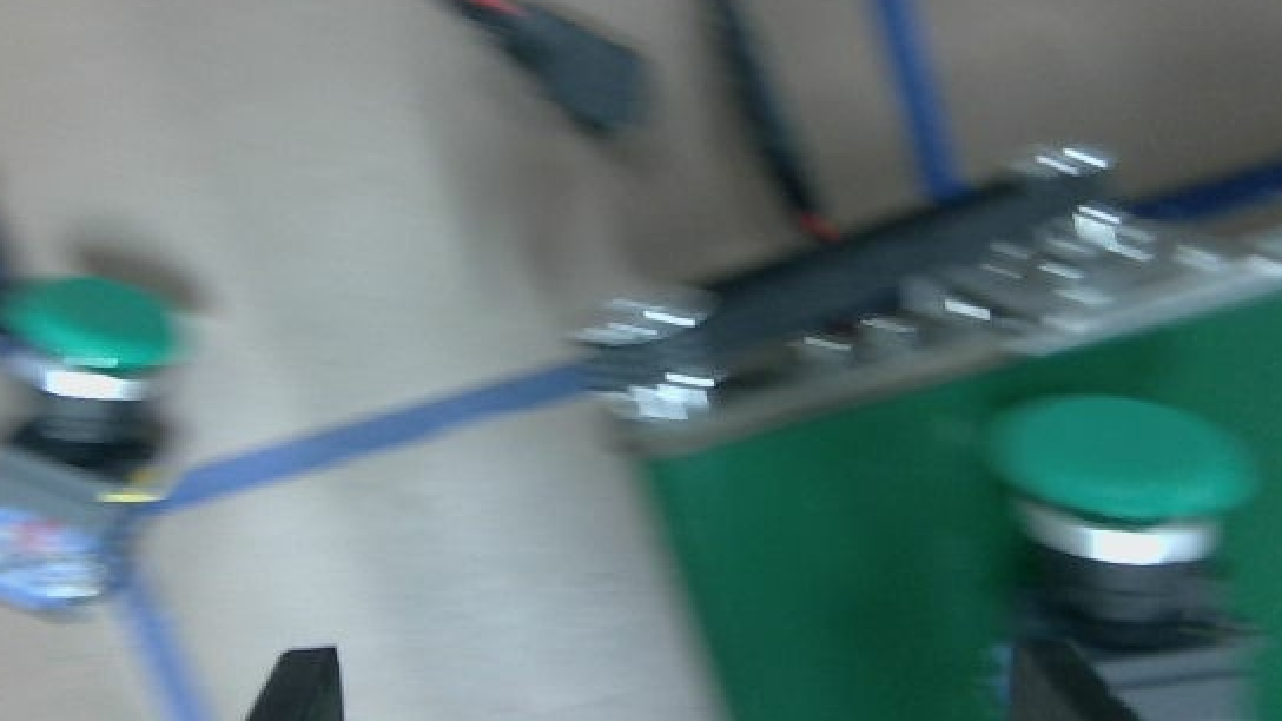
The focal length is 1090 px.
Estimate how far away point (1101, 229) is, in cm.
23.9
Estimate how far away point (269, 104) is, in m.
0.271
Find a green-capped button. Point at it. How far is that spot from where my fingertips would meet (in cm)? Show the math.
Where the fingertips would meet: at (666, 666), depth ≈ 16.0 cm
Green-capped button: at (1101, 458), depth ≈ 21.1 cm
Forward = object depth - fingertip depth = 21.1 - 16.0 = 5.1 cm
Right of the fingertips ≈ 8.8 cm
Down from the fingertips ≈ -2.2 cm
Total distance = √(forward² + right² + down²) = √(5.1² + 8.8² + (-2.2)²) = 10.4 cm
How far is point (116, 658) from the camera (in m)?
0.302
